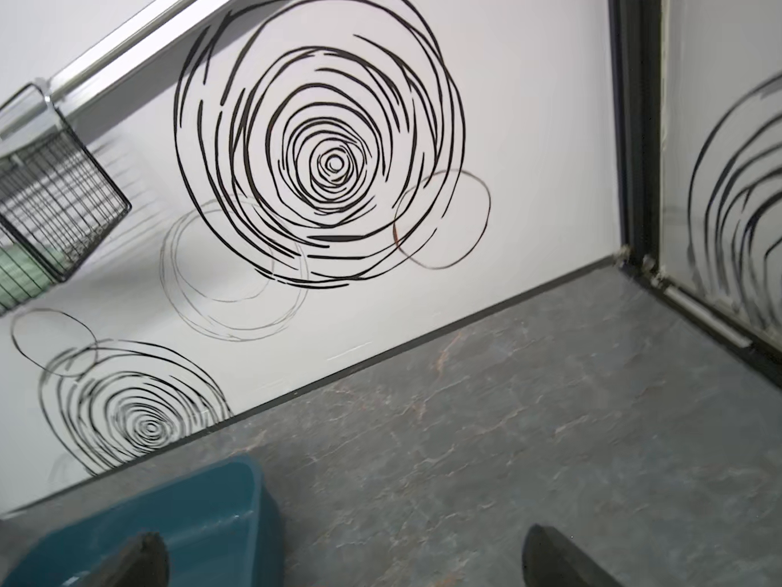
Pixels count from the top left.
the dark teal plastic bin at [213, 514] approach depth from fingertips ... 24.4 centimetres
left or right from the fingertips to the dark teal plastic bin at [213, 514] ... Left
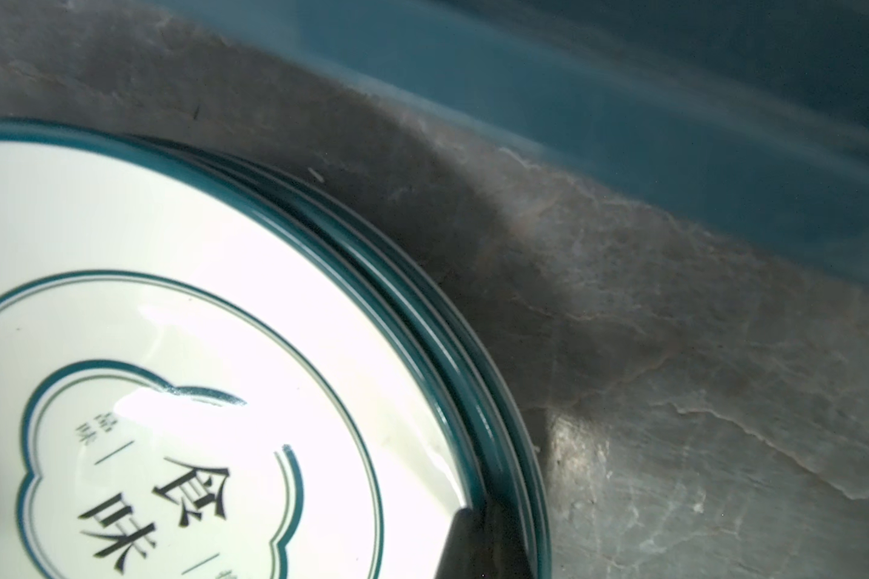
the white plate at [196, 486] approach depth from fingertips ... 2.0 centimetres
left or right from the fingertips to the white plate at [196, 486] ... Left
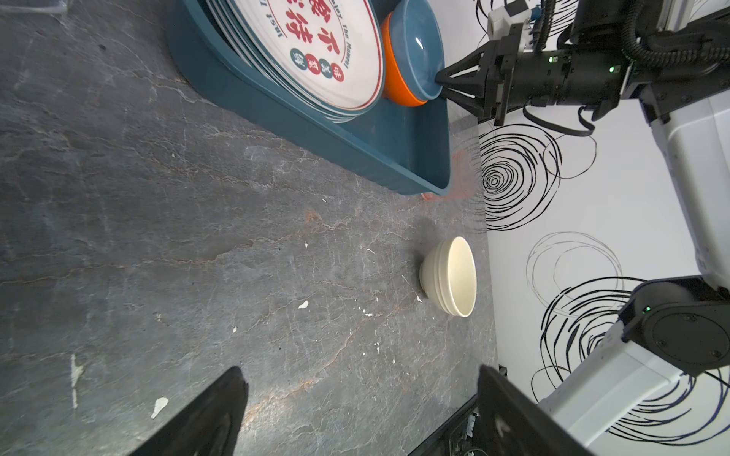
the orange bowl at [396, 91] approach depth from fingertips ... 32.1 centimetres
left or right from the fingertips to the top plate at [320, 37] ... Left
